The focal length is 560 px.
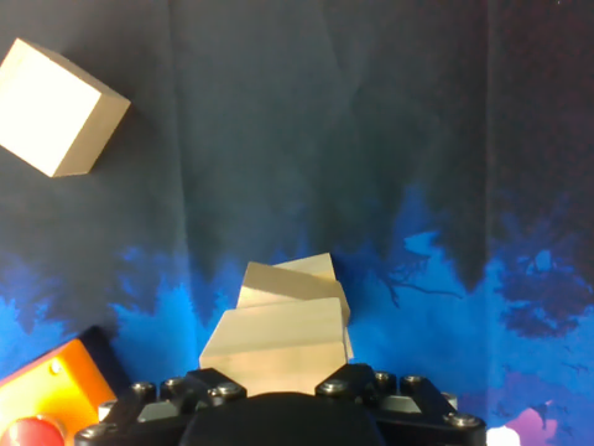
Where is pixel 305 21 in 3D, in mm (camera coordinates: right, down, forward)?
(6, -138, 384)

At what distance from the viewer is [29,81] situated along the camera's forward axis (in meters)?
0.334

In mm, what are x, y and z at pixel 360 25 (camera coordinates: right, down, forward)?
(44, -136, 385)

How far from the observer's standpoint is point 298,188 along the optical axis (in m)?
0.400

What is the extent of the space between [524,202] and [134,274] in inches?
11.25

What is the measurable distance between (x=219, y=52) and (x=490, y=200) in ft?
0.714

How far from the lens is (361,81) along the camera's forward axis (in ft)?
1.279

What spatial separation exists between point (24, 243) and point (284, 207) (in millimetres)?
191

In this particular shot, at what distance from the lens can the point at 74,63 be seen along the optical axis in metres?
0.386

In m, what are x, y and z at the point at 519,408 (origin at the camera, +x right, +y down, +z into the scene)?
(0.165, 0.138, 0.422)

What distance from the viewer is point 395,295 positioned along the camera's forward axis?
1.348ft

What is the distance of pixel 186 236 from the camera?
1.330 feet

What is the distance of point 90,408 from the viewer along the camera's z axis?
0.357 m

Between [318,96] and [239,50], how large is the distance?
6.3 cm

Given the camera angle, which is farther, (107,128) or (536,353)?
(536,353)

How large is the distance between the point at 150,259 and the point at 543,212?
0.285m

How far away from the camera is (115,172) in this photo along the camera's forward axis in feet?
1.311

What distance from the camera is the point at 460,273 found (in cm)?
40.8

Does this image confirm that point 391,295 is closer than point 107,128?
No

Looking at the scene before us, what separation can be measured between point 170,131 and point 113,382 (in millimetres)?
188
